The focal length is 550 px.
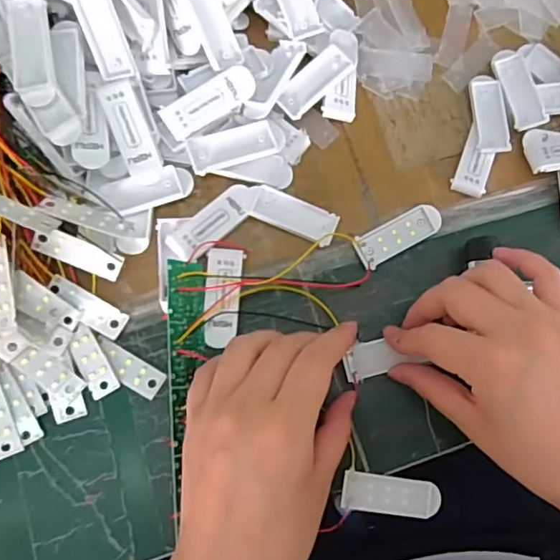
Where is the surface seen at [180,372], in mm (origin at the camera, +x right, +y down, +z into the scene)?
(-51, 51, 302)

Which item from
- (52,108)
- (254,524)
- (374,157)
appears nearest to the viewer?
(254,524)

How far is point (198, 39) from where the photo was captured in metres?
0.33

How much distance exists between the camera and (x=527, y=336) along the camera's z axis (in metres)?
0.24

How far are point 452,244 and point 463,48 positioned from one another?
0.450ft

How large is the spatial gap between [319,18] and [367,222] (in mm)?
133

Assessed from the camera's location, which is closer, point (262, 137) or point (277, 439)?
point (277, 439)

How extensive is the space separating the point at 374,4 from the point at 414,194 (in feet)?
0.44

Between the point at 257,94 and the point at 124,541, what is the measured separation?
26.6cm

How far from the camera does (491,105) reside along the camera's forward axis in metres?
0.34

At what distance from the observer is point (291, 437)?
240 millimetres

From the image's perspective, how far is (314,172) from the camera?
34.9 cm

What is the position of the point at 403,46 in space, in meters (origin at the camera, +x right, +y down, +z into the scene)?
(0.083, -0.152, 0.358)

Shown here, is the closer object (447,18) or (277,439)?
(277,439)

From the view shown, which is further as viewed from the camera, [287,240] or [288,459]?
[287,240]

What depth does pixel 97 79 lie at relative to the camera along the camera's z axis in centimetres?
33.3

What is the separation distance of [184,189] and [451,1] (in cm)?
22.1

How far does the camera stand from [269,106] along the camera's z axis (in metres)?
0.34

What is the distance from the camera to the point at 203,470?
25.5 cm

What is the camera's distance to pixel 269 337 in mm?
283

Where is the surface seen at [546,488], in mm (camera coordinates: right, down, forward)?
(127, 99, 243)

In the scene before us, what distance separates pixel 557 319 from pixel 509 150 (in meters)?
0.13

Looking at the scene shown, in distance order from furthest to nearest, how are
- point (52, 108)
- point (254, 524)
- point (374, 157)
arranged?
point (374, 157) > point (52, 108) > point (254, 524)
